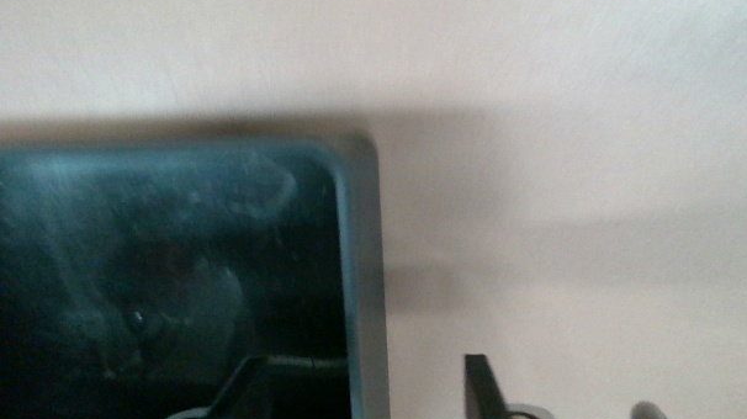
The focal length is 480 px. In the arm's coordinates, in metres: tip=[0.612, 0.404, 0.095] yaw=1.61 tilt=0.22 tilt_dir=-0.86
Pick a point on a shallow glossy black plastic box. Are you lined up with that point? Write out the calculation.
Shallow glossy black plastic box: pixel (163, 263)
Going straight down, the gripper lands at: (406, 266)
Offset right in the image ≈ -0.130 m
Offset up in the image ≈ 0.002 m
Image right, in the arm's axes = (cos(yaw), sin(yaw)) = (cos(1.61), sin(1.61)) = (-0.039, 0.999)
Image up, in the arm's axes = (-sin(yaw), cos(yaw)) = (-0.999, -0.039)
Move = offset right × image right + offset up × image up = -0.130 × (-0.039, 0.999) + 0.002 × (-0.999, -0.039) = (0.003, -0.130) m
Target = tip + move = (0.612, 0.404) + (0.003, -0.130) = (0.615, 0.274) m
Distance to move = √(0.003² + (-0.130)²) = 0.130 m
Lined up (within 0.02 m)? 0.130 ≥ 0.02, so no
